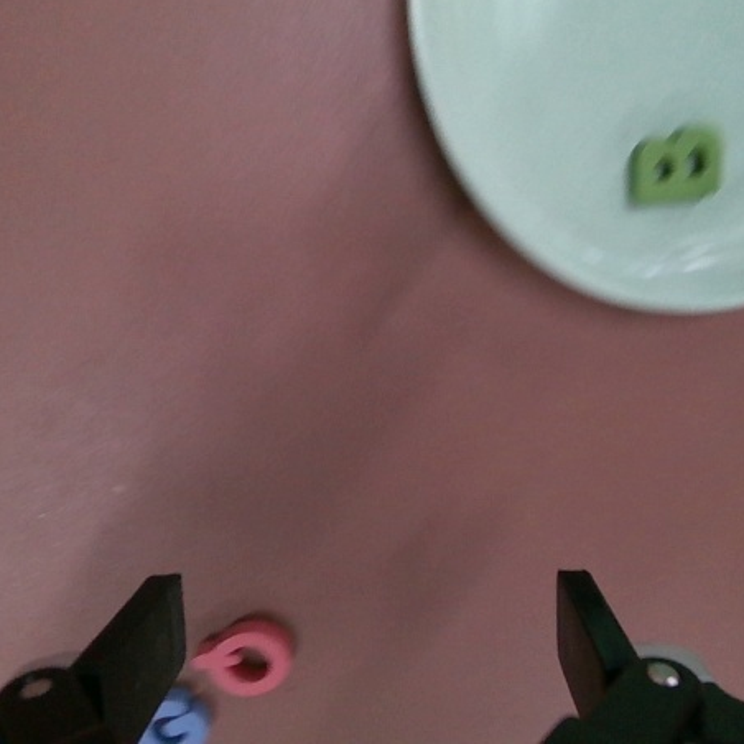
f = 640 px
(1) Please say if the pale green plate at (557, 60) is on the left or right of the tool.
Solution: right
(2) By how much should the gripper move forward to bring its tips level with the pale green plate at (557, 60) (centimetres)?
Solution: 6.6 cm
(3) Camera frame question: should the TCP go up or down to point at the pale green plate at (557, 60)?
Solution: up
